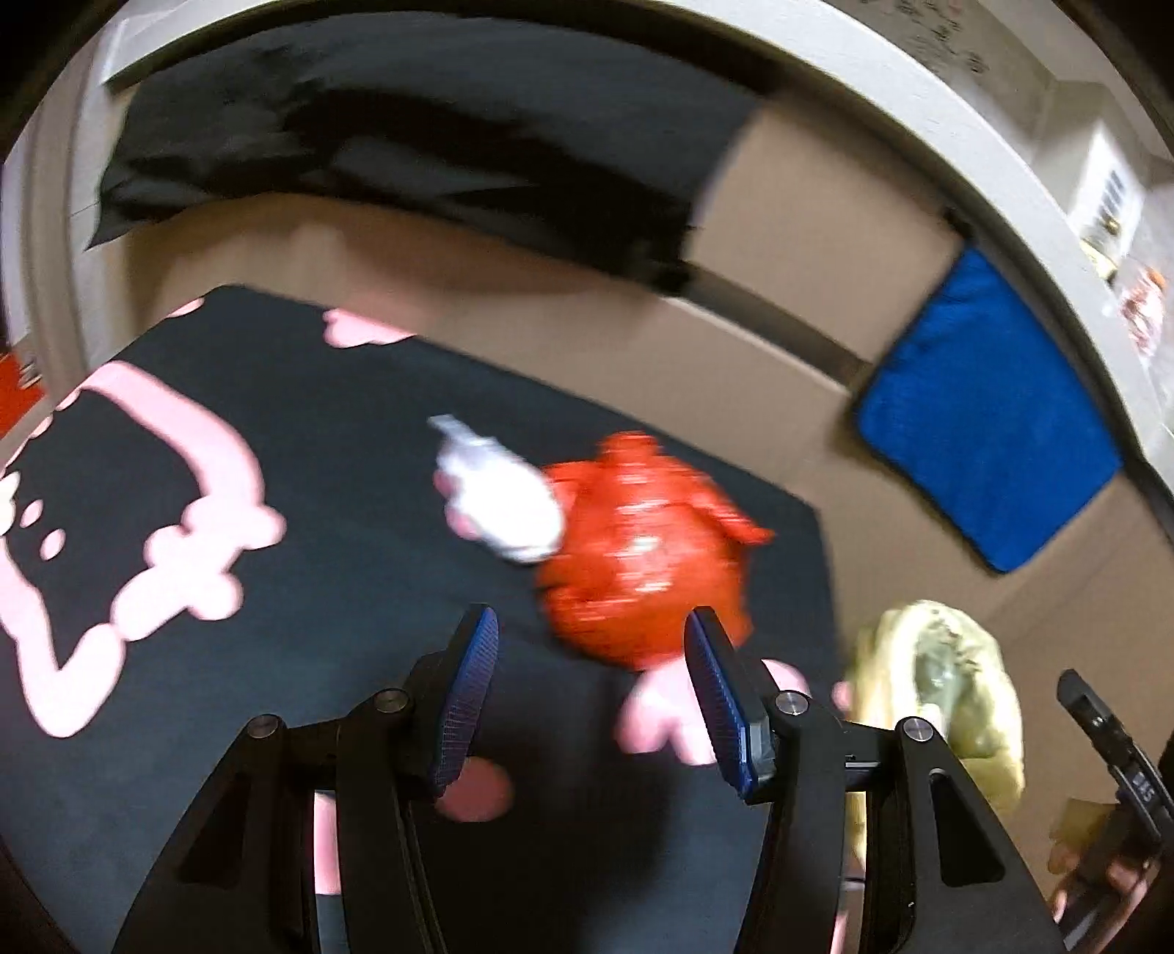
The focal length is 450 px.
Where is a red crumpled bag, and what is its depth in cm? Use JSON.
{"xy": [647, 552], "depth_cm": 17.1}
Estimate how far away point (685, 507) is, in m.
0.184
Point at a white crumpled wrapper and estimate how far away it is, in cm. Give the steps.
Location: (499, 500)
Edge pixels: (463, 538), (510, 452)
Span in the image = sqrt((510 - 463)**2 + (538 - 452)**2) = 98 px
Physical span ~ 4.9 cm
Depth = focal length * physical span / span in the image = 450 * 4.9 / 98 = 22.5 cm
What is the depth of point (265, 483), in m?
0.194
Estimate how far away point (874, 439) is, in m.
0.298
